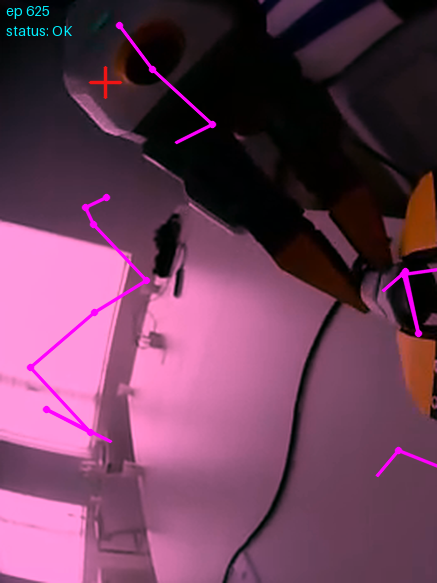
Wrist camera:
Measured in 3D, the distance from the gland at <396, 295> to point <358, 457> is 12.6 inches.
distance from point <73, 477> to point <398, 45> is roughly 143.6 inches
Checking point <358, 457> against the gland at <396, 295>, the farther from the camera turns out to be point <358, 457>.
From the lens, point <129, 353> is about 105.9 inches away.
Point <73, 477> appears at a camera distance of 111.8 inches.
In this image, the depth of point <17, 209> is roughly 85.2 inches.
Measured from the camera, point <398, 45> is 7.8 inches away.
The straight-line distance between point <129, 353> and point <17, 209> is 55.1 inches.
